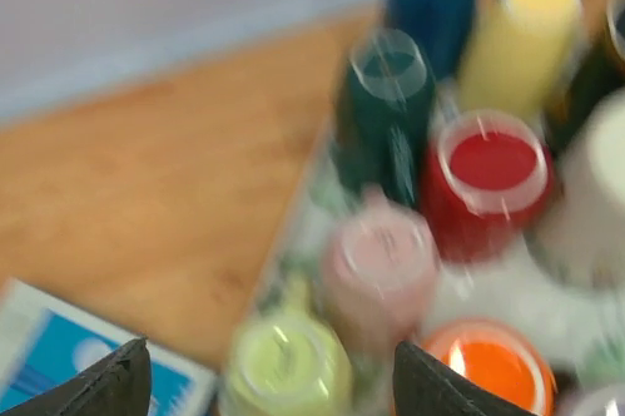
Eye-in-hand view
**If a zoomed-in crop is centered on the pink mug near (381,258) and I want it on the red mug near (489,171) instead, which way do I slide the crop, right or left?**
right

**If one arm comes in from the left edge of the photo and another from the right, which arm is nearer to the red mug near (489,171), right or left?**
right

**Judging by the camera image, is 'the gripper is not to the left of the pink mug near (381,258)' true or false?**
false

